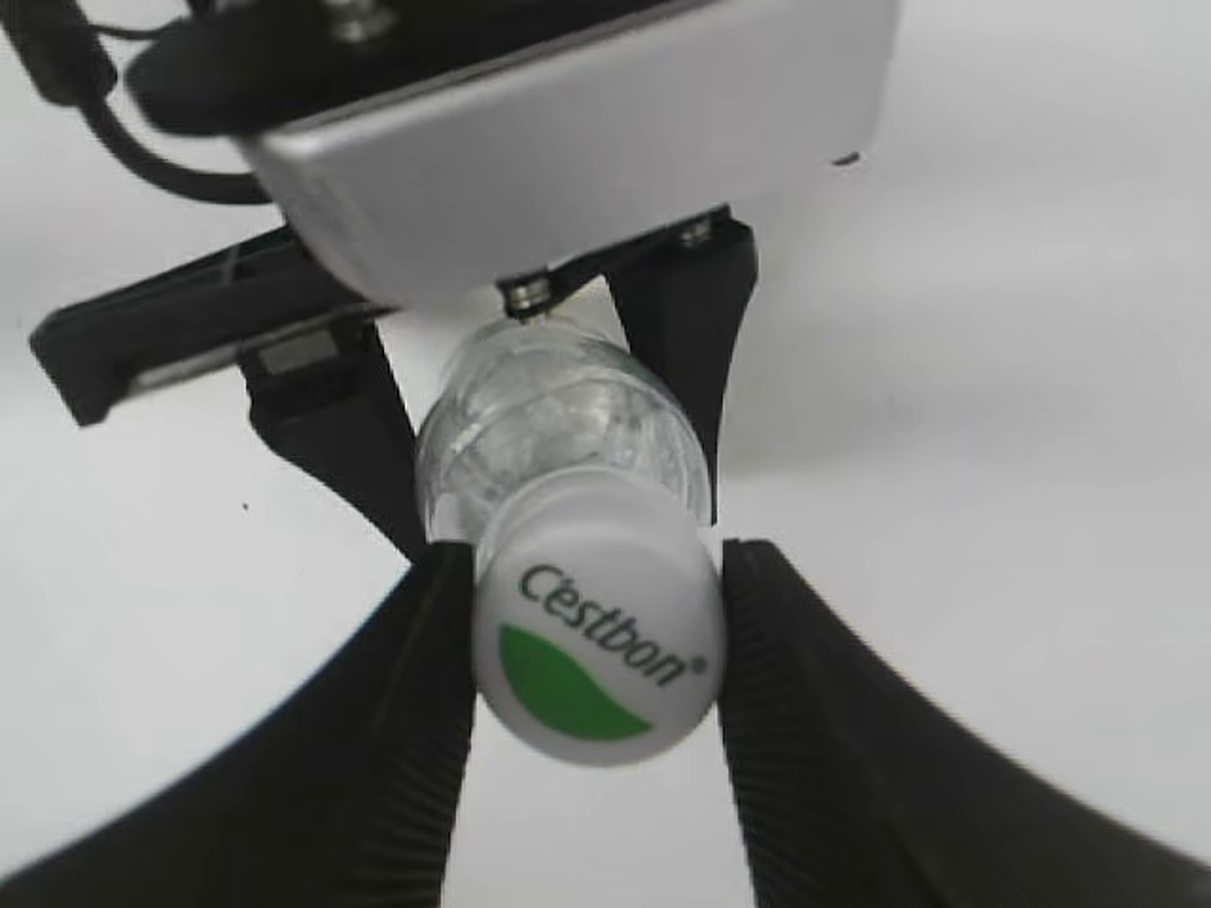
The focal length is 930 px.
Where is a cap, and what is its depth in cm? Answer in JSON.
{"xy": [598, 604], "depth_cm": 10.6}
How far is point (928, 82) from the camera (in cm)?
28.4
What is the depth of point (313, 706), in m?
0.082
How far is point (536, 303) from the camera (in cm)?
16.8
